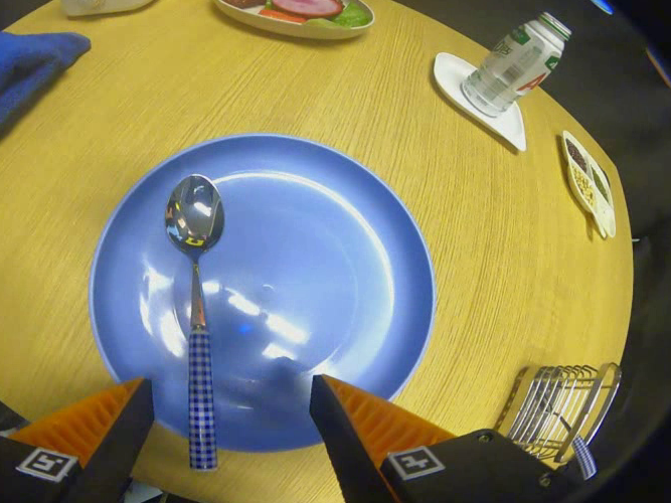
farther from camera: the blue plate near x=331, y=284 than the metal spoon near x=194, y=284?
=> yes
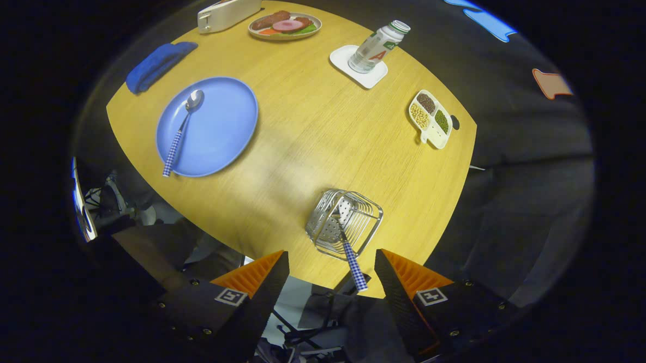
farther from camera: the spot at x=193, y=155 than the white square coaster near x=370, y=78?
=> no
